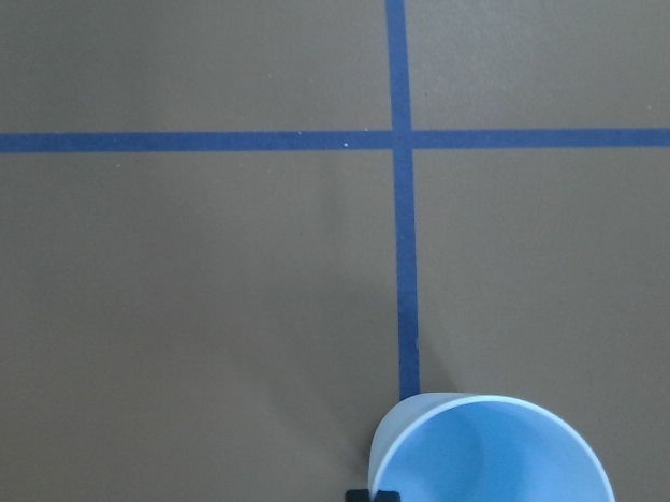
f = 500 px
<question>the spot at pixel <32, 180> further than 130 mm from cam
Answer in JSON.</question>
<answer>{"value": true}</answer>
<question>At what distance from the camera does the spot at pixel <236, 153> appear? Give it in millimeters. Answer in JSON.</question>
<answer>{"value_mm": 249}</answer>
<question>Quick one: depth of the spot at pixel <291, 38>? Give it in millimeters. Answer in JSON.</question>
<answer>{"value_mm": 255}</answer>
